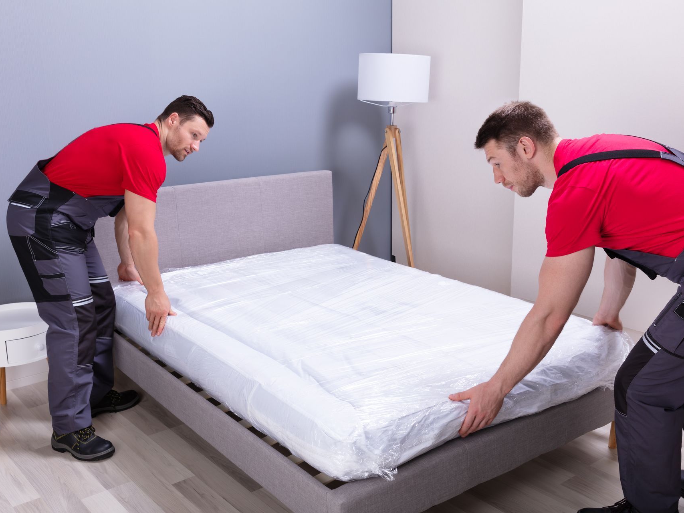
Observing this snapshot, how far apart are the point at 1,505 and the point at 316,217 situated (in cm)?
220

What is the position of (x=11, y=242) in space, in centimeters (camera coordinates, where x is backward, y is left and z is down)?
(-239, 123, -5)

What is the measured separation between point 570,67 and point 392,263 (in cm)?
132

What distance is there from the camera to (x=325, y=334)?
2348 millimetres

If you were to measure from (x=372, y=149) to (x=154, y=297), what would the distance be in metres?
2.27

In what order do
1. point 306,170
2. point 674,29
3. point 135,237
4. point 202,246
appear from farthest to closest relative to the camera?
1. point 306,170
2. point 202,246
3. point 674,29
4. point 135,237

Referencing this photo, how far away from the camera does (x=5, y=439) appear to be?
8.29ft

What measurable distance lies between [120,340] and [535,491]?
1715 millimetres

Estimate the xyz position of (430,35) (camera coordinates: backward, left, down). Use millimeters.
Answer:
(-3948, -543, -1359)

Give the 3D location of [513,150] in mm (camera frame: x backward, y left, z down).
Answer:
(-1779, -475, -293)

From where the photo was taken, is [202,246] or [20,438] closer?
[20,438]

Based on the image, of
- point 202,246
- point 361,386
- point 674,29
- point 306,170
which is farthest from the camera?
point 306,170

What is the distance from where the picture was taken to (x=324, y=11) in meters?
3.84

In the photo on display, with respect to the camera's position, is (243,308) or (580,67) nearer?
(243,308)

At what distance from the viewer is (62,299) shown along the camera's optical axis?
2321 mm

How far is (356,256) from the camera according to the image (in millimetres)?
3436

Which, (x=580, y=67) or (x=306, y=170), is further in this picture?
(x=306, y=170)

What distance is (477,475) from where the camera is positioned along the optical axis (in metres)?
1.86

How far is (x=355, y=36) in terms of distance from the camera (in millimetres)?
4020

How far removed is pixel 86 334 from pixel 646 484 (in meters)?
1.92

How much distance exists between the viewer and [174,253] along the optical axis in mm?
3261

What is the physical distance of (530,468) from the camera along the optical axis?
7.39ft

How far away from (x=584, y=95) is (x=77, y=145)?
92.4 inches
